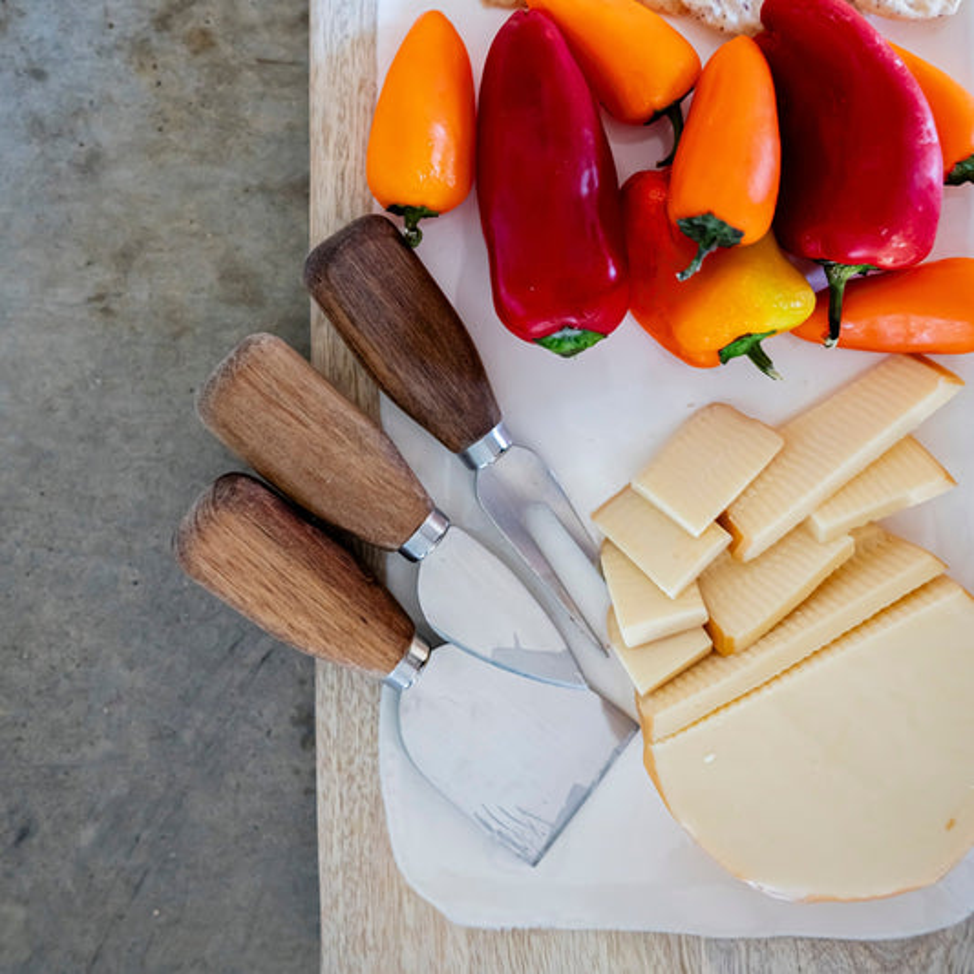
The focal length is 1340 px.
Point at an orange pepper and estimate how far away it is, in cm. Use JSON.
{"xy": [728, 154], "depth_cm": 34.3}
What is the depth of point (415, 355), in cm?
36.7
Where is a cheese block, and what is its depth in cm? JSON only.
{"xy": [795, 631], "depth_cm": 37.4}
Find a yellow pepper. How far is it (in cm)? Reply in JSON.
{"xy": [713, 291], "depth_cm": 35.8}
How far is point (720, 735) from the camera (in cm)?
37.3
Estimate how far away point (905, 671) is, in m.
0.372
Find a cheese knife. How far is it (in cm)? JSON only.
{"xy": [441, 686], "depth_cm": 37.3}
